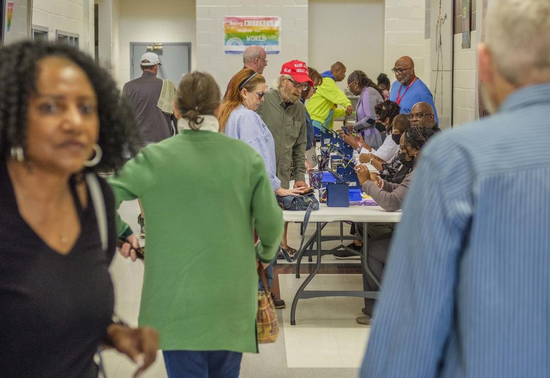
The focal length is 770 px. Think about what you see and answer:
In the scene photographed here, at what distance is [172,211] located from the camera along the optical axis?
236 centimetres

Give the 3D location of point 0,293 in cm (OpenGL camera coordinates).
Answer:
(-46, -18, -130)

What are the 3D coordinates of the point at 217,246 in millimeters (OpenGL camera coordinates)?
(-176, -176, -2363)

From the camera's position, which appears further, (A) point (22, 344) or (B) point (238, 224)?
(B) point (238, 224)

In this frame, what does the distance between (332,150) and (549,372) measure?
17.3 ft

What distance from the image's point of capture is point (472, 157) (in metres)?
1.20

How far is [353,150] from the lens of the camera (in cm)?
704

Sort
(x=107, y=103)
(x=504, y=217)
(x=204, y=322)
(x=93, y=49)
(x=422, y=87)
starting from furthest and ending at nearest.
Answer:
(x=93, y=49), (x=422, y=87), (x=204, y=322), (x=107, y=103), (x=504, y=217)

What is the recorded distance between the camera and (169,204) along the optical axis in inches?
93.3

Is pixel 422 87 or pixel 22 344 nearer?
pixel 22 344

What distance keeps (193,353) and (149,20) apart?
1218cm

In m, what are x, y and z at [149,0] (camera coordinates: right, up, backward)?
(-2.26, 3.40, -13.91)

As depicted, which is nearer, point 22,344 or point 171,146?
point 22,344

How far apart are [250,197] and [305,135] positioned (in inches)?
122

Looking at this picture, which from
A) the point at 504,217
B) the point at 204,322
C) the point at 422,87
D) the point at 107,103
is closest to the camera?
the point at 504,217

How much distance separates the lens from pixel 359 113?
8.91m

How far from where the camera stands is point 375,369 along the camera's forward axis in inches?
50.9

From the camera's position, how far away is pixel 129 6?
13.9m

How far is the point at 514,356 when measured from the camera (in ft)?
3.99

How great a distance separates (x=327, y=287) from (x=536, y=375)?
4256 mm

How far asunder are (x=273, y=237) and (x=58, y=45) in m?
1.32

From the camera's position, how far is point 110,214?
1487 millimetres

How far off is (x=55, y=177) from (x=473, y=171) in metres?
0.71
